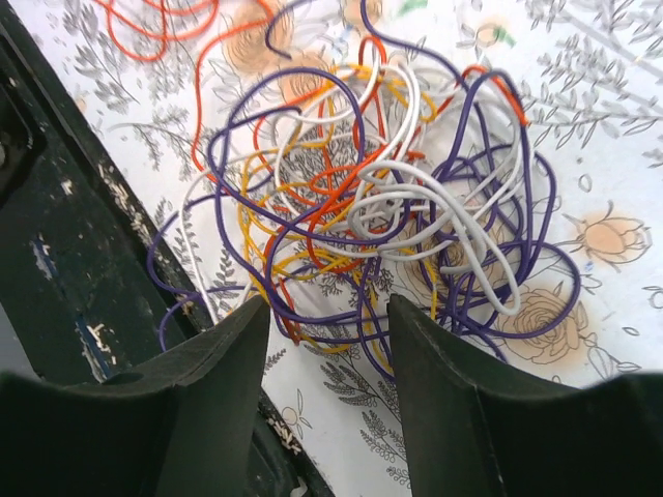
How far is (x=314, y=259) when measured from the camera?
0.164 metres

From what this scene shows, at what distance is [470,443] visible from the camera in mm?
61

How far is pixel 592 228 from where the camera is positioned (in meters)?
0.142

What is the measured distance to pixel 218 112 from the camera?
214 millimetres

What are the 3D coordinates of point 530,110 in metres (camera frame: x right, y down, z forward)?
(0.075, -0.054, 0.152)

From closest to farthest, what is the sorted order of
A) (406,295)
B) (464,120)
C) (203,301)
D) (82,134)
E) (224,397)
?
1. (224,397)
2. (464,120)
3. (406,295)
4. (203,301)
5. (82,134)

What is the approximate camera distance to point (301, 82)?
194 millimetres

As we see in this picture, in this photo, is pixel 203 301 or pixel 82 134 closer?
pixel 203 301

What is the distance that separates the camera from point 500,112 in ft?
0.513

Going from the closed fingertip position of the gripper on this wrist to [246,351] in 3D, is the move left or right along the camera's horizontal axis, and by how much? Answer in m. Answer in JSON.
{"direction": "left", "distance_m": 0.022}

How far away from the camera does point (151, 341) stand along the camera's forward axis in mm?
234

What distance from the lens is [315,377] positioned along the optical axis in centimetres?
18.5

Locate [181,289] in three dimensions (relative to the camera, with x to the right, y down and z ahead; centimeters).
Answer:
(-8.9, 2.1, 24.0)

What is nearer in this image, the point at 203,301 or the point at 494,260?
the point at 494,260

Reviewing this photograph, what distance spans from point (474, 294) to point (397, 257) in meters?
0.033

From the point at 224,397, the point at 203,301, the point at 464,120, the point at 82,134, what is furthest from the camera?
the point at 82,134

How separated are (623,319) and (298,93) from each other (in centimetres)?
16.2

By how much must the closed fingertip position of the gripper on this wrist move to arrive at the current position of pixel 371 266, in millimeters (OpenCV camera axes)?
(18, -13, 23)

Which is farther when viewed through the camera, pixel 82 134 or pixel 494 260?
pixel 82 134

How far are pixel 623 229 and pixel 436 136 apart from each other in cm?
7.5

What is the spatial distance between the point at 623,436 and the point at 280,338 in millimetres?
168

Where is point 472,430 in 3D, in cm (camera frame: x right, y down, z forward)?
(2.1, 2.6, 6.0)

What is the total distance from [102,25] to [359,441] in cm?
28.8

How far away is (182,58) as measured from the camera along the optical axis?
22.6 centimetres

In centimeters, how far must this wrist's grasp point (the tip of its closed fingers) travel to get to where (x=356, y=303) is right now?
3.1

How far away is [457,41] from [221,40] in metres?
0.124

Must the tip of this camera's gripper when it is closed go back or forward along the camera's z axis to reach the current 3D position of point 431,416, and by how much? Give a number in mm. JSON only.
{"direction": "back", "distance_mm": 64}
